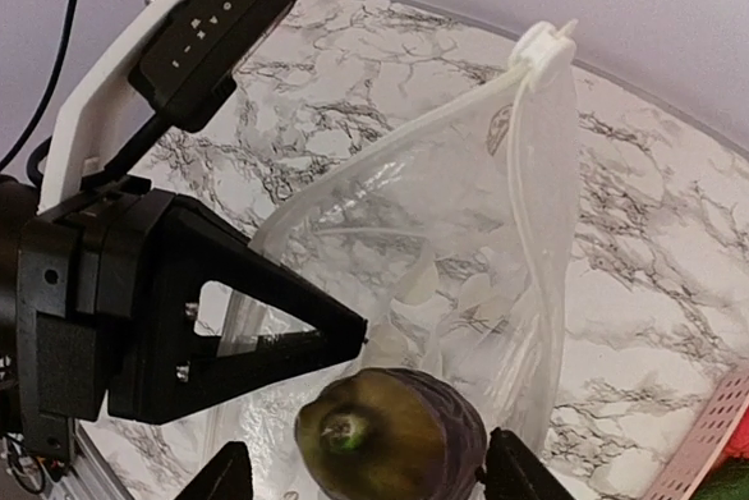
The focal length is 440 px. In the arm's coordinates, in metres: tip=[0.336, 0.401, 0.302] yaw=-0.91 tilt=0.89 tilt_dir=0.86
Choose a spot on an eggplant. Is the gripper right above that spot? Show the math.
Eggplant: at (391, 441)
Where the gripper would land: (364, 463)
Gap right in the picture ≈ 0.009 m
Gap up in the picture ≈ 0.006 m
Picture right, in the arm's axes = (cos(yaw), sin(yaw)) = (cos(-0.91), sin(-0.91)) = (0.614, -0.790)
Picture up, in the arm's axes = (-sin(yaw), cos(yaw)) = (0.790, 0.614)
Move = gap right * picture right + gap up * picture up = 0.009 * (0.614, -0.790) + 0.006 * (0.790, 0.614) = (0.010, -0.003) m
Target = tip + move = (0.336, 0.401) + (0.010, -0.003) = (0.346, 0.398) m
Length of the move = sqrt(0.010^2 + (-0.003)^2) = 0.010 m
Lined up (within 0.02 m)? 0.010 < 0.02, so yes
